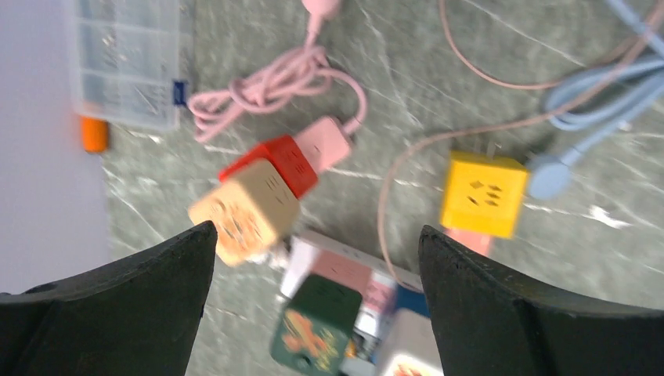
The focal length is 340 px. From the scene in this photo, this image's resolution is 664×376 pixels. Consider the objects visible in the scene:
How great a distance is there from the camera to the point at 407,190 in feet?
1.154

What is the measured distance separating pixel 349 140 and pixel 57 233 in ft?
1.234

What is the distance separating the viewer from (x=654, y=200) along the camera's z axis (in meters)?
0.295

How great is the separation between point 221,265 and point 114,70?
262 millimetres

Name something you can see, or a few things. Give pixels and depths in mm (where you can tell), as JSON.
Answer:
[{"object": "red cube", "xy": [275, 160], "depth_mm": 286}, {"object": "pink cord", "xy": [269, 78]}, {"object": "tan cube", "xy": [244, 210], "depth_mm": 239}]

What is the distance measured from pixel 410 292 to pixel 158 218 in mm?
337

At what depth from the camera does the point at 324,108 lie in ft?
1.155

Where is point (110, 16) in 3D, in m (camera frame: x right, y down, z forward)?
(-0.236, -0.186, 0.357)

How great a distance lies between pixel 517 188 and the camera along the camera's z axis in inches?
10.51

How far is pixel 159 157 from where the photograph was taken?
1.390 feet

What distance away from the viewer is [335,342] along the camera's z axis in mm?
246

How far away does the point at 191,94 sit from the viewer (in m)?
0.383

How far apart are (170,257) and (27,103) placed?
0.384 metres

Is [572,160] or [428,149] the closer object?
[572,160]

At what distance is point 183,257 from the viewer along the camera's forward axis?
0.371 ft

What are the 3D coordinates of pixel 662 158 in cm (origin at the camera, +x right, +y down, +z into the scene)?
(28.2, -2.7, 28.6)

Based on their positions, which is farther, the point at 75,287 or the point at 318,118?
the point at 318,118

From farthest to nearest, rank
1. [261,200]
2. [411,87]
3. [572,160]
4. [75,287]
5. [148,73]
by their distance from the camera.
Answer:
[148,73] → [411,87] → [572,160] → [261,200] → [75,287]
